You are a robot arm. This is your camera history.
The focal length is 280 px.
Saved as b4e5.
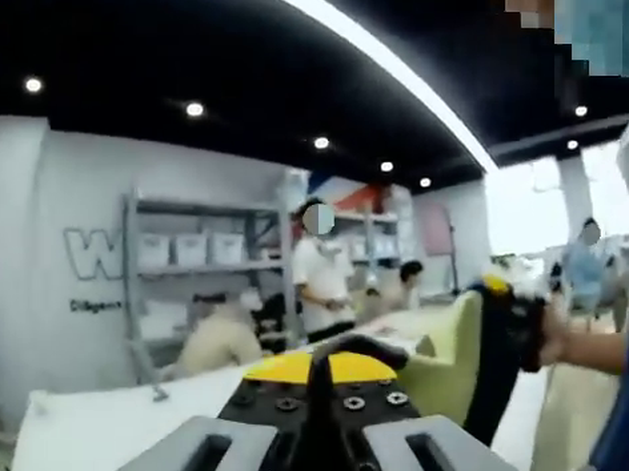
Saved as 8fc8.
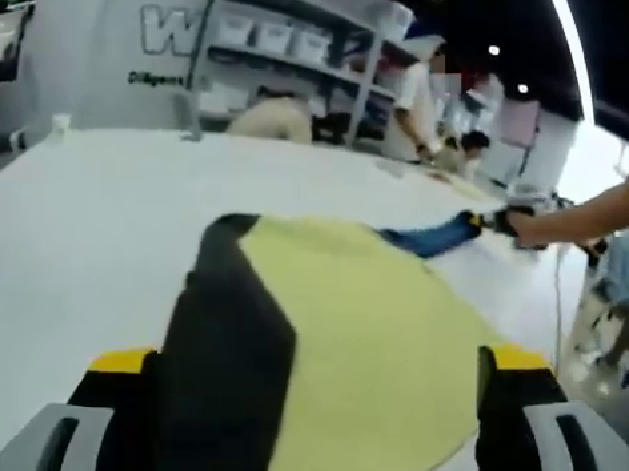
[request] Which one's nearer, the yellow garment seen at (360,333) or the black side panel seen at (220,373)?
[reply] The black side panel, I think.
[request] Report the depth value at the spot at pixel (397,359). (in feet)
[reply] It's about 0.9 ft away.
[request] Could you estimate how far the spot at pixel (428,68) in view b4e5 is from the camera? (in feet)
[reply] That's 8.4 ft.
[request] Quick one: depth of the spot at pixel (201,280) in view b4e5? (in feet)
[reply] Depth: 9.2 ft.
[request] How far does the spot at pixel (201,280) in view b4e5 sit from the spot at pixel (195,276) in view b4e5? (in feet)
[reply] approx 0.3 ft
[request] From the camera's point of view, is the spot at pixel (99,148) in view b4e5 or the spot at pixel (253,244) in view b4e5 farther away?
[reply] My answer is the spot at pixel (253,244) in view b4e5.
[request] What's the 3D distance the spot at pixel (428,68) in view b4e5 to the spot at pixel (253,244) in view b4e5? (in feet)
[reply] 9.6 ft or so.
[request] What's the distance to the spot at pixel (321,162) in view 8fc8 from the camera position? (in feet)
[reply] About 3.2 ft.
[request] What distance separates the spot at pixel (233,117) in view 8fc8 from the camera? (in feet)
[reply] The spot at pixel (233,117) in view 8fc8 sits about 6.5 ft away.
